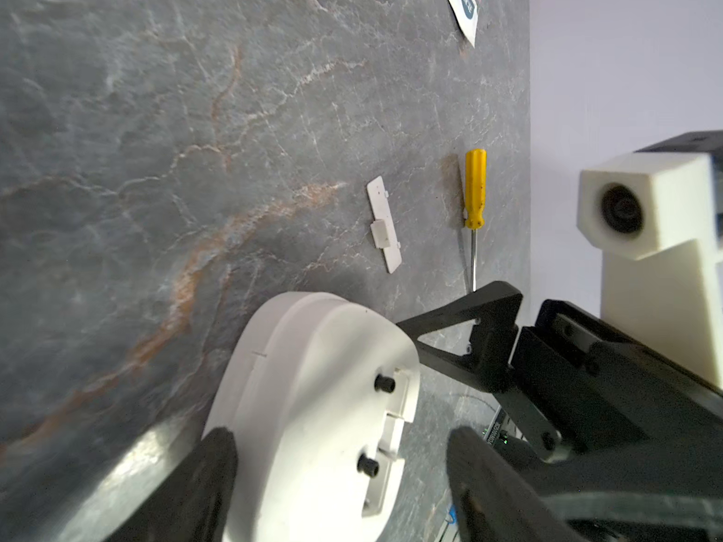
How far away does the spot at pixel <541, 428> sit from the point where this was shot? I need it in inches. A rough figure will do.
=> roughly 6 in
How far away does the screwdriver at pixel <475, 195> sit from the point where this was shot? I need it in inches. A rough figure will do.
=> roughly 12 in
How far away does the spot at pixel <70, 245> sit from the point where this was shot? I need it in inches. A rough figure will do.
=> roughly 3 in
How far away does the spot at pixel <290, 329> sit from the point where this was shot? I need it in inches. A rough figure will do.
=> roughly 4 in
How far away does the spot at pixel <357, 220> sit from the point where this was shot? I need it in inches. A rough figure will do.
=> roughly 7 in
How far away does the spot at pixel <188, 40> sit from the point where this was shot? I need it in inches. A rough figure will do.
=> roughly 4 in
